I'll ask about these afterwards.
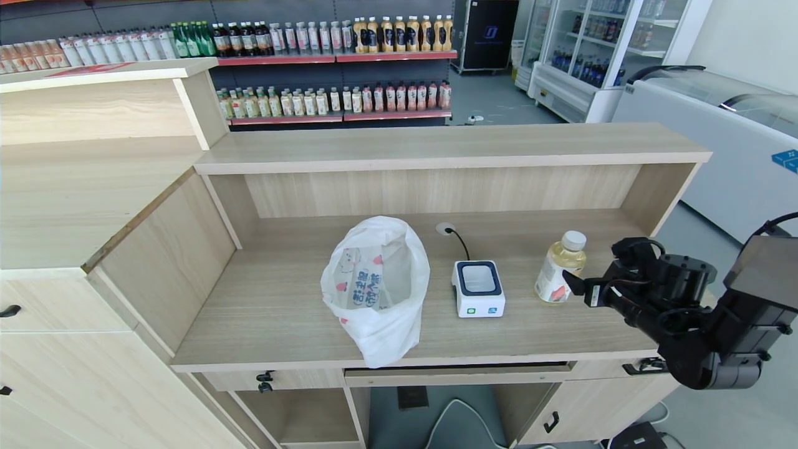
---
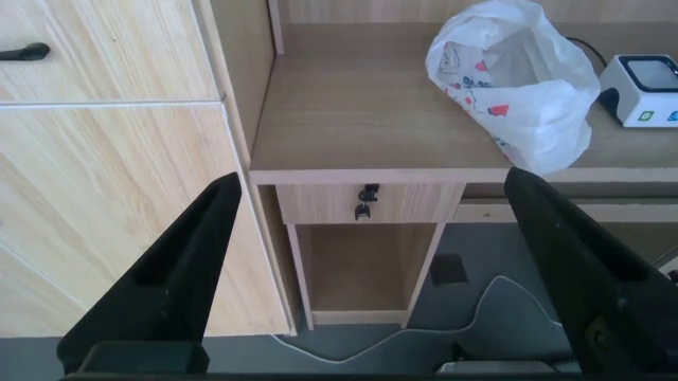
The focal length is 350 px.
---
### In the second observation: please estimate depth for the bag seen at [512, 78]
~60.5 cm

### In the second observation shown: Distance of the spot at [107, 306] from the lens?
~7.6 cm

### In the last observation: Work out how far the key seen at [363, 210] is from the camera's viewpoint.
~52.4 cm

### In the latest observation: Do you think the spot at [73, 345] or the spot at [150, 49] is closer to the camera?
The spot at [73, 345]

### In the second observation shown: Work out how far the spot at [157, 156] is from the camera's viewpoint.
~43.9 cm

